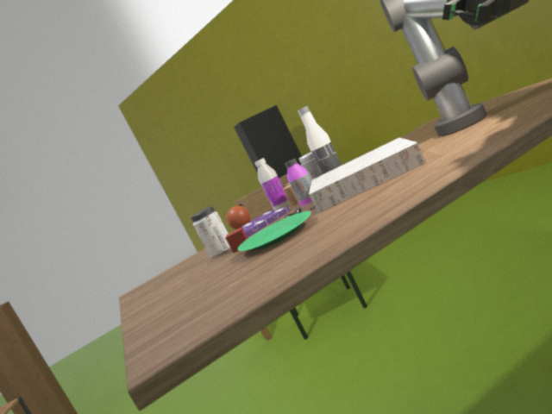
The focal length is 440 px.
What's the distance from my viewpoint to the bottle located at (299, 182), in meters? Digits only.
Answer: 1.144
Quick one: depth of the ball located at (237, 216), in meters? Digits only.
Answer: 1.256
The spot at (315, 136) is how far from the camera, in meters? Digits only.
Answer: 1.197
